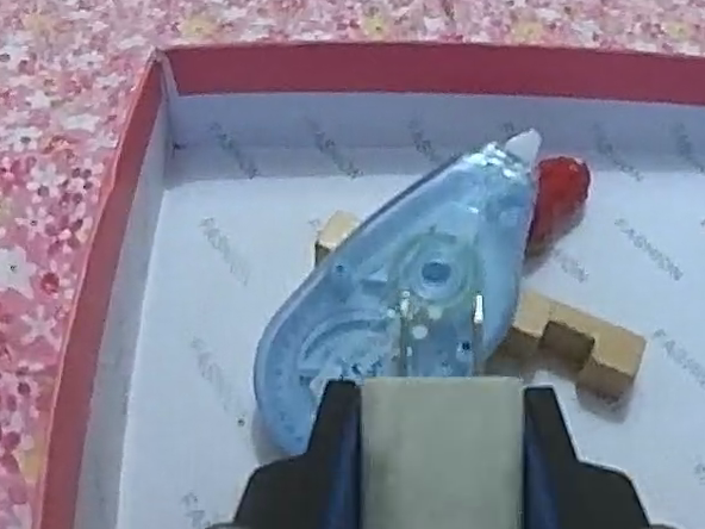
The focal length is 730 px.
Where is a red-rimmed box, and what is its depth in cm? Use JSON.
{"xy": [112, 216], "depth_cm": 14.1}
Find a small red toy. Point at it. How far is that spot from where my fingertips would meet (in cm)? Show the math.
Where the fingertips would meet: at (430, 408), depth ≈ 13.1 cm
Small red toy: at (559, 192), depth ≈ 18.2 cm
Forward = object depth − fingertip depth = 18.2 − 13.1 = 5.1 cm
Right of the fingertips ≈ 3.2 cm
Down from the fingertips ≈ -4.1 cm
Total distance = √(forward² + right² + down²) = √(5.1² + 3.2² + (-4.1)²) = 7.3 cm
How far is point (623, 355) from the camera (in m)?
0.150
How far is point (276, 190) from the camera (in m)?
0.184
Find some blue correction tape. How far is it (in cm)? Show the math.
Position in the image: (392, 287)
Edges: (255, 415), (533, 214)
Size in pixels = √((533 − 255)² + (415 − 214)²) = 343 px
Physical size ≈ 7.1 cm
Distance from the camera = focal length × physical size / size in pixels = 730 × 7.1 / 343 = 15.1 cm
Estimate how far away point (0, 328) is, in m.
0.141
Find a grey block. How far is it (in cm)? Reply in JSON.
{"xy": [442, 472], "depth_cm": 10.3}
